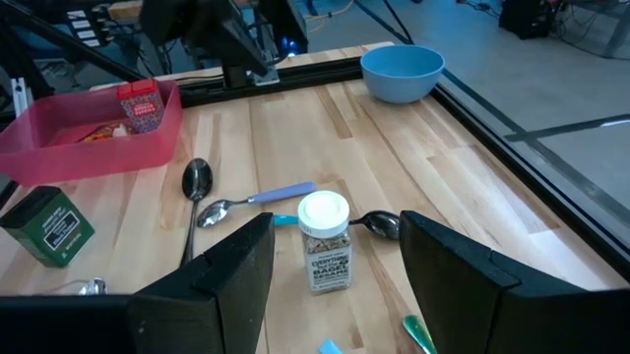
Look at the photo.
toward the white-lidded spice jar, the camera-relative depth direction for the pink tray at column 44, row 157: closer
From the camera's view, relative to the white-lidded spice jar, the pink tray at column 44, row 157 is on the left.
